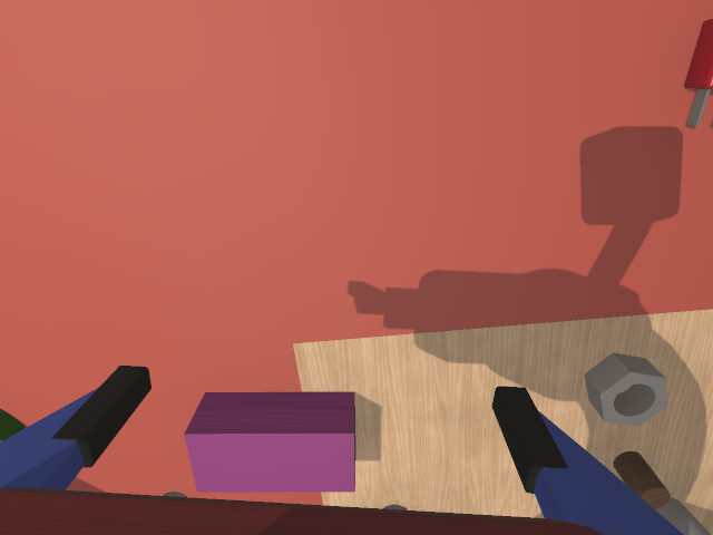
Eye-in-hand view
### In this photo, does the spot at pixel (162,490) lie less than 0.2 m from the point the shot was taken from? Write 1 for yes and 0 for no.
0

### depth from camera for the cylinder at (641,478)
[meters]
0.286 m

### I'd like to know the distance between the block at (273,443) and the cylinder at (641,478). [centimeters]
24.4 cm

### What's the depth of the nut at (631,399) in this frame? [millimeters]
277 mm

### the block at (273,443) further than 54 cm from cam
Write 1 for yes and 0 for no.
0

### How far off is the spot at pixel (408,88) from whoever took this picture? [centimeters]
21.4 cm

